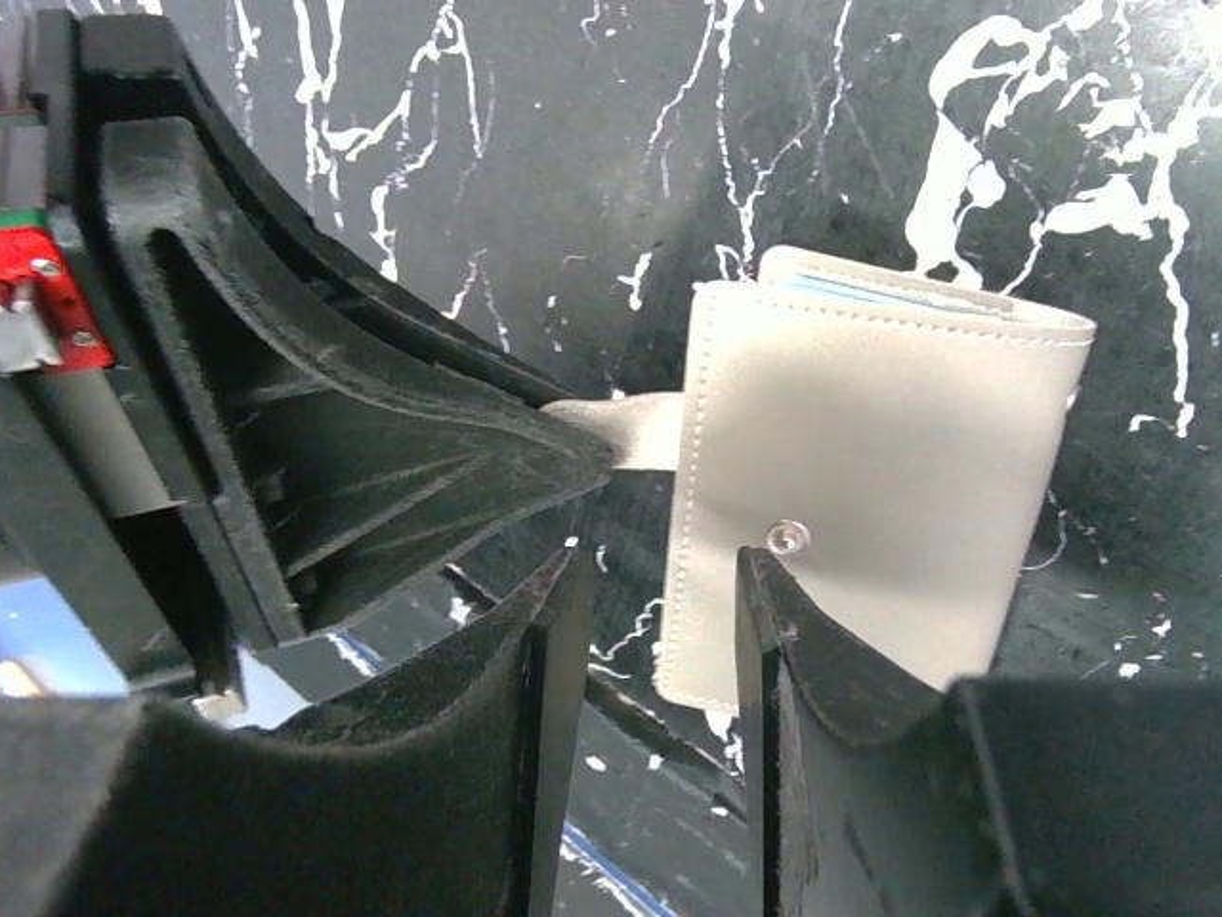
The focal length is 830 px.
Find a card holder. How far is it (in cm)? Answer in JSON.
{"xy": [877, 381], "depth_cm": 16.2}
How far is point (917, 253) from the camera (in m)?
0.18
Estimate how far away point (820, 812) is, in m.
0.06
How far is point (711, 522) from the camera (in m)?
0.18
